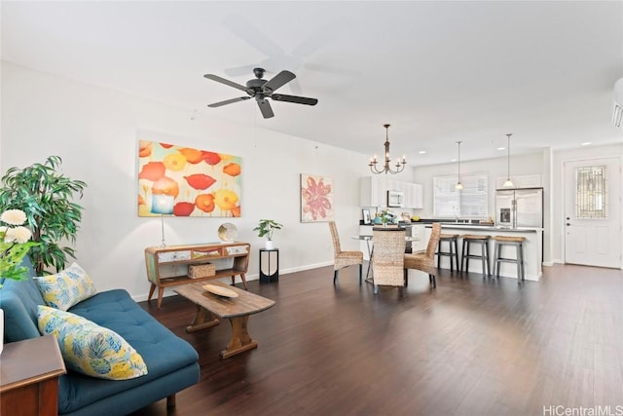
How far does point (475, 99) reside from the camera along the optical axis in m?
4.04

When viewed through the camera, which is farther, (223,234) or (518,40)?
(223,234)

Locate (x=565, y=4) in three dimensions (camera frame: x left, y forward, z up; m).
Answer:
(-1.82, 2.17, 1.46)

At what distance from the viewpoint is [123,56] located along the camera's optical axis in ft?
9.83

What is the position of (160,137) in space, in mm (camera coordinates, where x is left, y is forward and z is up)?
(2137, 4277, 989)

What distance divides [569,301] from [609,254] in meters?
3.94

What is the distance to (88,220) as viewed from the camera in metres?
3.65

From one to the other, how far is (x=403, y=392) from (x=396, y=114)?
3.79 m

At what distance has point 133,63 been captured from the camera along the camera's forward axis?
315 cm

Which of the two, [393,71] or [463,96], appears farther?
[463,96]

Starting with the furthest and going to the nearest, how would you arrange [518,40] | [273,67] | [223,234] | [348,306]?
[223,234] → [348,306] → [273,67] → [518,40]

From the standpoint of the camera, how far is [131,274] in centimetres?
400

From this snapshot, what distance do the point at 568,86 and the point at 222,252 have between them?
16.0 ft

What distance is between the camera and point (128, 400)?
5.02ft

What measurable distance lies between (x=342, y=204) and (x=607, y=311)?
4.77 metres

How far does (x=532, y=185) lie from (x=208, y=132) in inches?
304

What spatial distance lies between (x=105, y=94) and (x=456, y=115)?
4894 millimetres

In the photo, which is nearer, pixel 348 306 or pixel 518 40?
pixel 518 40

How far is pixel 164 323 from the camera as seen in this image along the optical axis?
330cm

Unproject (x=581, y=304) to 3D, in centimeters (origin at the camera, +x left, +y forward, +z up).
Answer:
(-351, 394, -125)

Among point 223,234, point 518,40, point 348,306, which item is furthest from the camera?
point 223,234

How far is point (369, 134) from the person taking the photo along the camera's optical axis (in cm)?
587

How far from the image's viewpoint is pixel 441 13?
229cm
